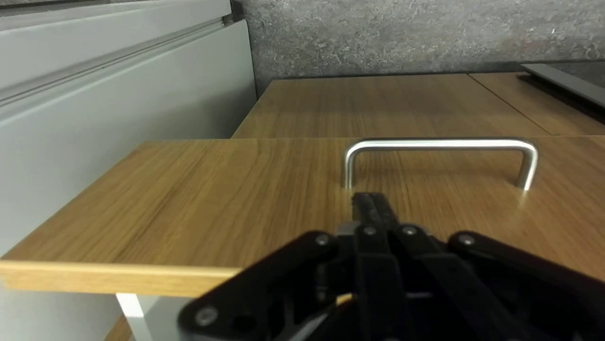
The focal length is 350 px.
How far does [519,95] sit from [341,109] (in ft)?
1.055

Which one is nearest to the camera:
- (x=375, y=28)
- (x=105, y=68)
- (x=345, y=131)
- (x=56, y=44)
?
(x=56, y=44)

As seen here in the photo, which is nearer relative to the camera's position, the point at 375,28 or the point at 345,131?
the point at 345,131

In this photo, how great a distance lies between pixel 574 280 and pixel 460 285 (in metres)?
0.037

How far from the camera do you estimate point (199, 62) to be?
0.580 metres

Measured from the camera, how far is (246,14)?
869 millimetres

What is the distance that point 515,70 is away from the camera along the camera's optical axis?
34.14 inches

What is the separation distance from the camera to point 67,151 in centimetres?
31.1

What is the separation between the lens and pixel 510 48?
84.4cm

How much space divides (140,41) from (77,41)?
0.338 ft

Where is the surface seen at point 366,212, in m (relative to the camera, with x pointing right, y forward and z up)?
(0.026, 0.146, -0.017)

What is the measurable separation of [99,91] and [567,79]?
718mm

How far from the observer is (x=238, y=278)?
101 mm

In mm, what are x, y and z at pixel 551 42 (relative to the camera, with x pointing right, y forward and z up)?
(593, 830, 307)

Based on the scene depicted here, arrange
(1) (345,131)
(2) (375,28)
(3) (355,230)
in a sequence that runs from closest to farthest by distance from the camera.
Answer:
1. (3) (355,230)
2. (1) (345,131)
3. (2) (375,28)

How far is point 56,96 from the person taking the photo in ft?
0.998

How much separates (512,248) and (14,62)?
0.342 metres

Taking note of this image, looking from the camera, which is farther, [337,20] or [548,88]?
[337,20]

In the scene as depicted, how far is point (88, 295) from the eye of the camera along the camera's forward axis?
341 mm

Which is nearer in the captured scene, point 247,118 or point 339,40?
point 247,118

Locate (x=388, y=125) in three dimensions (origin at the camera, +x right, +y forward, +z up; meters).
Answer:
(0.131, 0.534, 0.070)

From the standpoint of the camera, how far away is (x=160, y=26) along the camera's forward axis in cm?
46.4

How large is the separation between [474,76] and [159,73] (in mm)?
643
